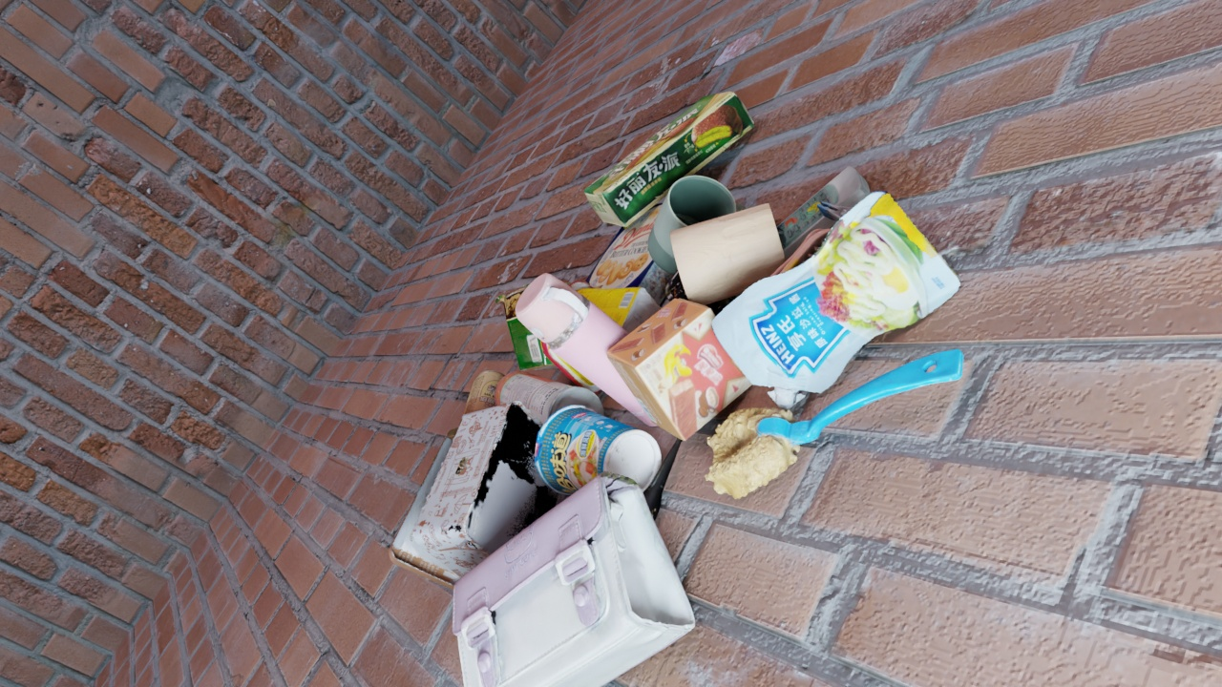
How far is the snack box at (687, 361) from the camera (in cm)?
85.2
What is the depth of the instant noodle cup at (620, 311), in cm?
105.0
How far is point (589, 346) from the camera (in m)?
0.872
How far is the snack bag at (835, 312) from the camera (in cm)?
74.1
